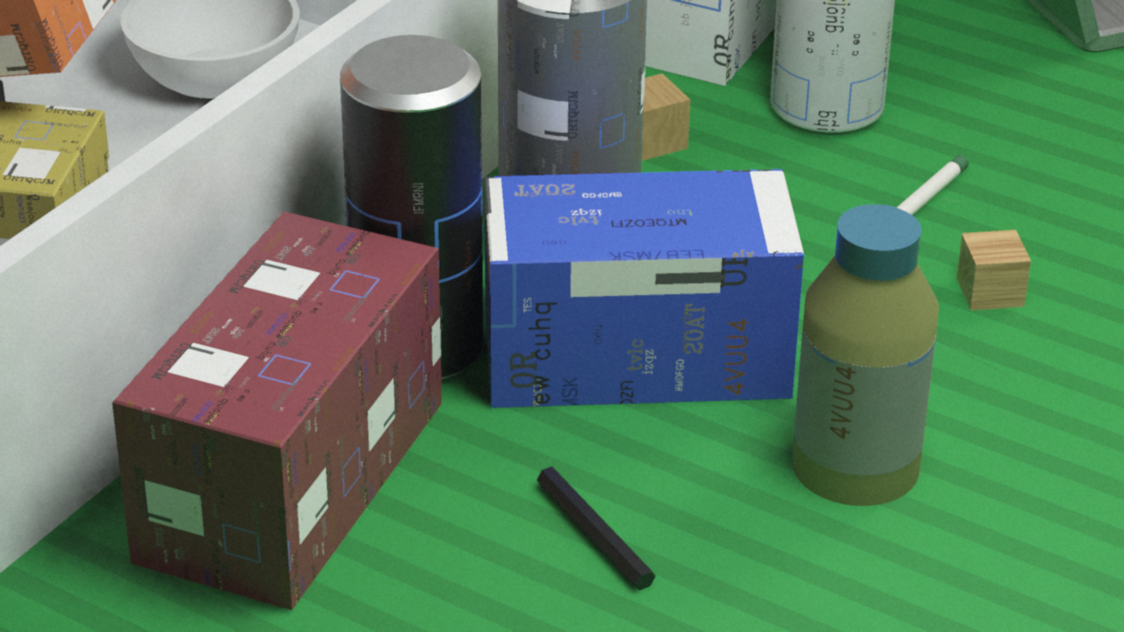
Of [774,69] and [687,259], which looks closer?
[687,259]

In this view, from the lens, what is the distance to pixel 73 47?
1011 millimetres

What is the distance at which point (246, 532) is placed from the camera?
2.948 feet

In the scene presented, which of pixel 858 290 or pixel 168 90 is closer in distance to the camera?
pixel 858 290

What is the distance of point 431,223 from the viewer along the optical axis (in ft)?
3.194

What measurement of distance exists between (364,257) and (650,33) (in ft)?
0.990

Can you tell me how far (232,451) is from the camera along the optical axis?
0.879m

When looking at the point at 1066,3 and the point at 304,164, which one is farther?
the point at 1066,3

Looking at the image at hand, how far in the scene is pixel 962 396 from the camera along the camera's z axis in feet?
3.345

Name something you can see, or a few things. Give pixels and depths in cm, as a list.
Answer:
- can (421, 168): 95.8 cm

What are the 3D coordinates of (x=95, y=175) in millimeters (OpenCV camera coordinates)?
(-188, -57, 1031)

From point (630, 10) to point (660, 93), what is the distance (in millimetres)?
149

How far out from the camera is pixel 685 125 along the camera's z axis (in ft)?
3.807

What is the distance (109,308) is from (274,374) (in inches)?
2.96

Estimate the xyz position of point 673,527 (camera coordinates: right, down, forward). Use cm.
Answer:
(4.2, 7.9, 95.3)

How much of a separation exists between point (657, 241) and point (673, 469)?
87 millimetres

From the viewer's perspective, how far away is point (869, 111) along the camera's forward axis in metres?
1.175

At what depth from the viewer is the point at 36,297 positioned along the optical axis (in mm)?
894
